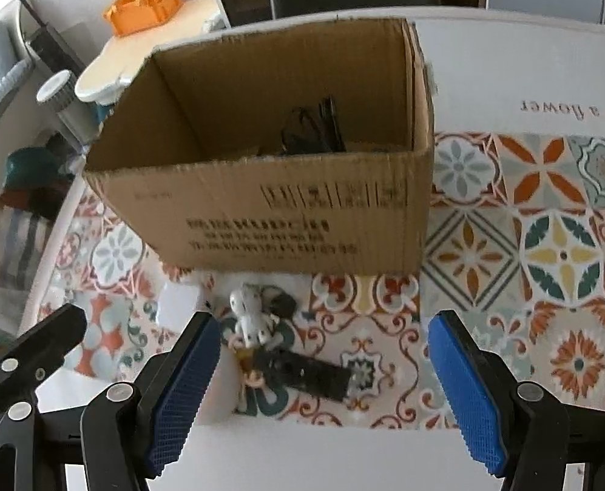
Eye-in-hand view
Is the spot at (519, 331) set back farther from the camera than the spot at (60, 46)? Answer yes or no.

No

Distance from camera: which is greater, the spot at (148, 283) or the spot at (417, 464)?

spot at (148, 283)

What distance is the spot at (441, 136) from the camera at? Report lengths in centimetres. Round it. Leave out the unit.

36

